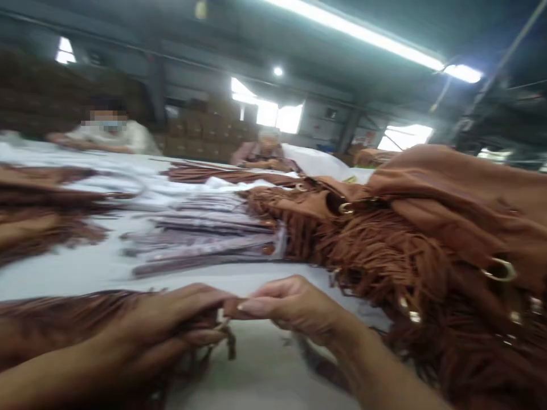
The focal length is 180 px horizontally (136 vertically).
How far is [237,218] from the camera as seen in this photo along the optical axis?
1.536ft

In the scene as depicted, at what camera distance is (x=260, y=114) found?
7896 mm

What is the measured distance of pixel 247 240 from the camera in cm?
43.1

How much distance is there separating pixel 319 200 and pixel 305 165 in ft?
1.712

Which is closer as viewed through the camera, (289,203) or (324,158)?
(289,203)

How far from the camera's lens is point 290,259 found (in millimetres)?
420

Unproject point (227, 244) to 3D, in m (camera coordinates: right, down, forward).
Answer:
(-0.096, 0.114, 0.413)

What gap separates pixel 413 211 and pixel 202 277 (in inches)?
16.37

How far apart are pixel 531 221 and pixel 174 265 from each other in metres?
0.596

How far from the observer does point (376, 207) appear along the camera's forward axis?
0.362m

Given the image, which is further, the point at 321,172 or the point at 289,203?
the point at 321,172

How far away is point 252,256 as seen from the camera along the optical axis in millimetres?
409

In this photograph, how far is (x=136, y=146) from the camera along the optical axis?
1.474 metres

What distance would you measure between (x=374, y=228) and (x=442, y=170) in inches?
7.96

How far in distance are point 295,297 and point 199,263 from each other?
0.869 ft

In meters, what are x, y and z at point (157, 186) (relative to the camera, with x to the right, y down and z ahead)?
(-0.437, -0.094, 0.775)

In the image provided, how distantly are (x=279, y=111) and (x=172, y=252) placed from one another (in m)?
9.585

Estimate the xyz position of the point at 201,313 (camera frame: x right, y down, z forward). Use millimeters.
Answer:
(-67, 140, 188)

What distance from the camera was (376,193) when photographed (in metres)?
0.321

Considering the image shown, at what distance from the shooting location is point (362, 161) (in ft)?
4.528
